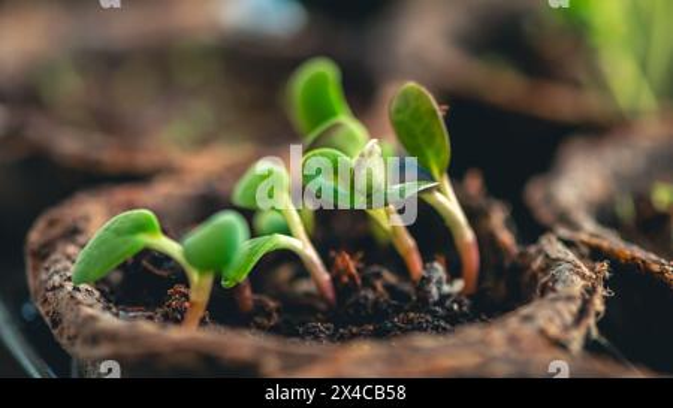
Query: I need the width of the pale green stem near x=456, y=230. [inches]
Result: 0.1 in
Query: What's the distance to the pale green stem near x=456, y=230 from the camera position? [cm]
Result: 19.3 cm
